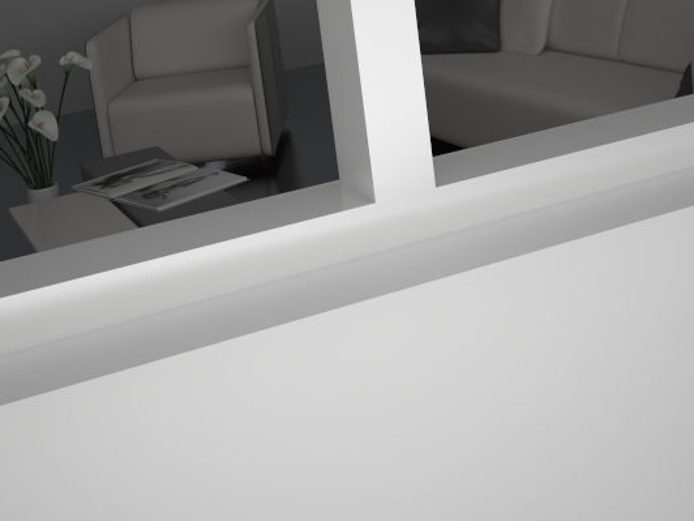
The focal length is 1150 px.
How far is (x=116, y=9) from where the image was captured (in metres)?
6.76

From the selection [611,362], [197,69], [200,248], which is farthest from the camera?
[197,69]

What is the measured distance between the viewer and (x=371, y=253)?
1.38m

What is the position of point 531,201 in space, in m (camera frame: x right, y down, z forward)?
(0.23, -0.07, 1.45)

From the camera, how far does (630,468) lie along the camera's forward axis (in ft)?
6.73

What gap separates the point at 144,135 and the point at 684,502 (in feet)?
11.2

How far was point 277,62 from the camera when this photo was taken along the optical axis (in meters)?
5.51

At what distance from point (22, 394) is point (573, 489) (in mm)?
1133

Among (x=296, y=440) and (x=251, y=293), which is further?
(x=296, y=440)

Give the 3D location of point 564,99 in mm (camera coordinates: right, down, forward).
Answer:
(771, -562, 4037)

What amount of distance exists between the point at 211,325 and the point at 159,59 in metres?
4.45

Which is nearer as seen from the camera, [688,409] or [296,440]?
[296,440]

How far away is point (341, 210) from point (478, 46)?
12.5ft

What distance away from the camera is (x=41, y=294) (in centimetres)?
124

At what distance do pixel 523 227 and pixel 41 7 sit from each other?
5741 millimetres

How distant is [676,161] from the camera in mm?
1523

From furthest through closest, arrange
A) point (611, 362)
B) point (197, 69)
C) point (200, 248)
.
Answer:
point (197, 69)
point (611, 362)
point (200, 248)

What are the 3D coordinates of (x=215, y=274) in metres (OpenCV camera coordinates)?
(-0.15, 0.01, 1.31)

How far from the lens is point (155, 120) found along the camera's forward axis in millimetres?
5024

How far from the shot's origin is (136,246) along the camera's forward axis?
133 centimetres

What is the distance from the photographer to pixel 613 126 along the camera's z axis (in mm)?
1550

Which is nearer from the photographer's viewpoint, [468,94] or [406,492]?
[406,492]

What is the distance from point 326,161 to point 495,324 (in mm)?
3294
